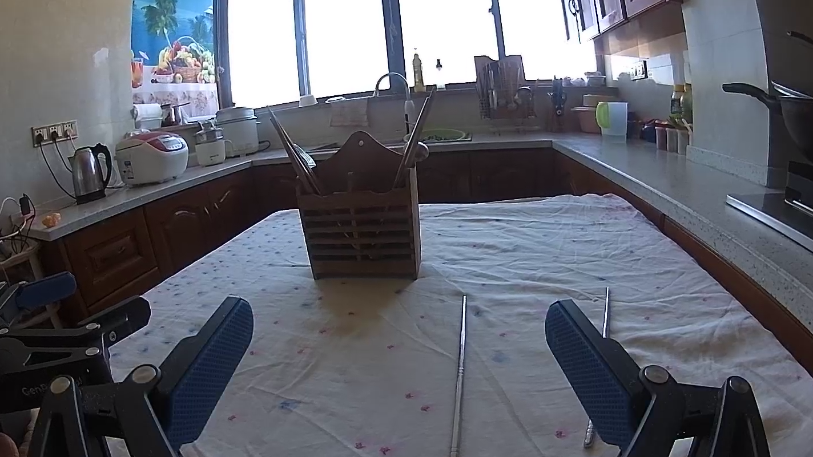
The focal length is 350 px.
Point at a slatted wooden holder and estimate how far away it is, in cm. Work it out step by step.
Location: (362, 230)
Endpoints: (354, 133), (362, 276)
Size in the image = √((362 − 354)² + (276 − 133)²) = 143 px
True size ≈ 19.2 cm
Depth = focal length × true size / size in the image = 350 × 19.2 / 143 = 47.0 cm
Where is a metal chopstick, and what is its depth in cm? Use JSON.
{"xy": [587, 441], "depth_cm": 16.1}
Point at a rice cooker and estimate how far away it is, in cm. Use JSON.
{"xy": [153, 155], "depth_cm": 114.9}
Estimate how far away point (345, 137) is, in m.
2.093
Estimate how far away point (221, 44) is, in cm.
226.5
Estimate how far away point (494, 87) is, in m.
1.669
